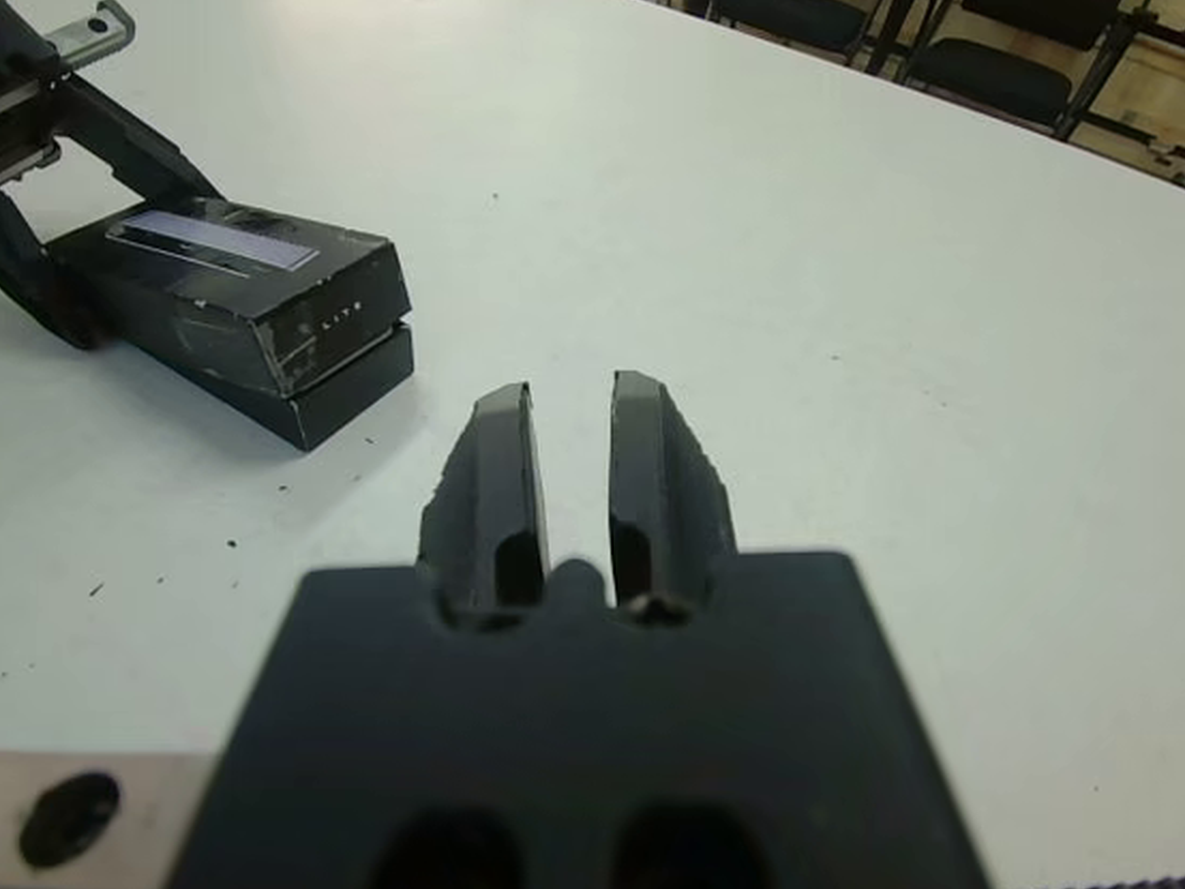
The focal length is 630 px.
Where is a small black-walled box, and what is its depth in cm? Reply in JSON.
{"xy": [275, 309], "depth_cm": 17.3}
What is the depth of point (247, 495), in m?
0.19
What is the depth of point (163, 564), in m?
0.17
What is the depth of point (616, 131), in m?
0.40
